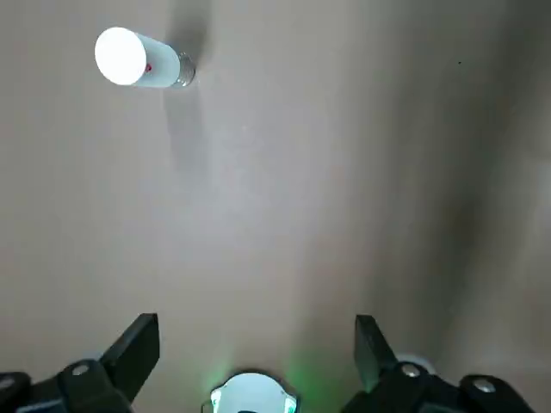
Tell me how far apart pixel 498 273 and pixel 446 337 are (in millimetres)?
164

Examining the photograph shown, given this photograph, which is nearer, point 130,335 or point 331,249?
point 130,335

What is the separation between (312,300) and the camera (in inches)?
25.73

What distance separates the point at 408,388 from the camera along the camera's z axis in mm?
89

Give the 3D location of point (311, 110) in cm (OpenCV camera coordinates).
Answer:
(5.6, -16.3, 54.1)

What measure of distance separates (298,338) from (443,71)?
21.69 inches

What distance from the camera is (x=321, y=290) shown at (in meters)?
0.645

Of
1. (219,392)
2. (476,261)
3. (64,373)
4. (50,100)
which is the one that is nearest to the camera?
(64,373)

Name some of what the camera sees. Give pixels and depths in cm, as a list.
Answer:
- table (267,215): 60.3 cm

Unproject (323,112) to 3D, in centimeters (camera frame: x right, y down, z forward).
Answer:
(7.5, -16.1, 54.1)

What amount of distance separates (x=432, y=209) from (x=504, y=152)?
14.4 cm

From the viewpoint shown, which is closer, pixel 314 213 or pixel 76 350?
pixel 314 213

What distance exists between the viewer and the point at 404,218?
590 mm

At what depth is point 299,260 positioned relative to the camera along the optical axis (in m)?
0.628

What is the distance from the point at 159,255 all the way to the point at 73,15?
1.382 ft

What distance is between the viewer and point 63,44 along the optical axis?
0.529 m

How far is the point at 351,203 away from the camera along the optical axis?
0.587 m

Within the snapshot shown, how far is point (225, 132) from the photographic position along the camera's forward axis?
560 mm
